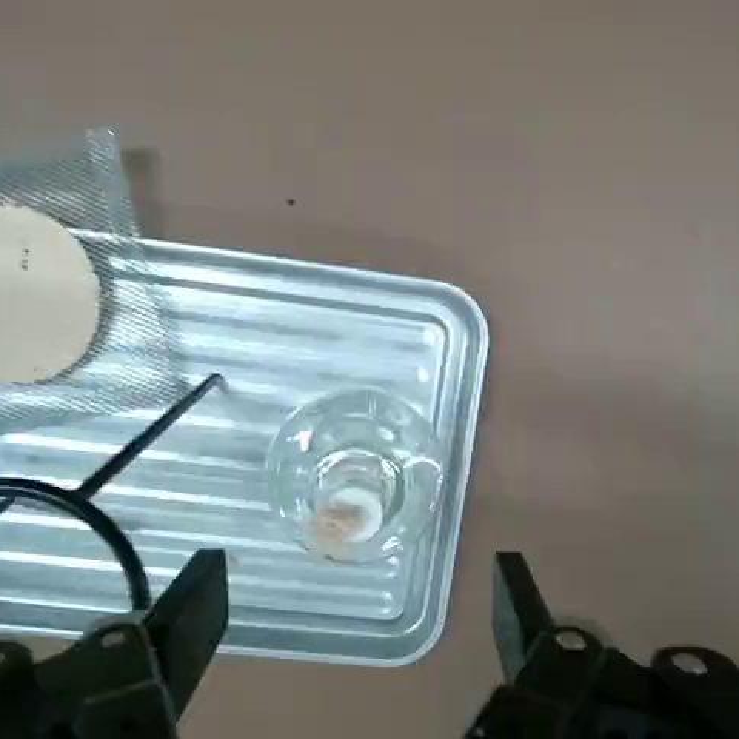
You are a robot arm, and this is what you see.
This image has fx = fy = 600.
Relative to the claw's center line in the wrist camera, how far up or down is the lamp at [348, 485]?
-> 0.002 m up
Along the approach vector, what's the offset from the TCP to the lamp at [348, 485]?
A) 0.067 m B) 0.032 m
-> A)
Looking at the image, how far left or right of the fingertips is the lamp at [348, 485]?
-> 0.010 m to the left
